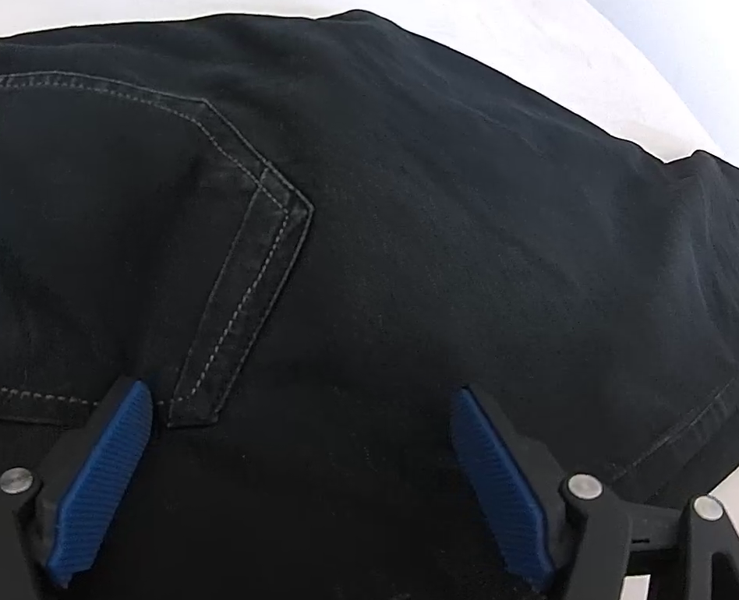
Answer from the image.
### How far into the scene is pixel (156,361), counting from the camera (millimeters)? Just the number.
110

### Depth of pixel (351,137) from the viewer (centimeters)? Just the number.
16.6

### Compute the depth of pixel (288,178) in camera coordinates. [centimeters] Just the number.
14.8

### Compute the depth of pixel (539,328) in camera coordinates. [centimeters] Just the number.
16.2

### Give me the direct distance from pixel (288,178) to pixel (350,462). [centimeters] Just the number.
8.8

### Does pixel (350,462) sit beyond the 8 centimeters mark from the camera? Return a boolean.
true

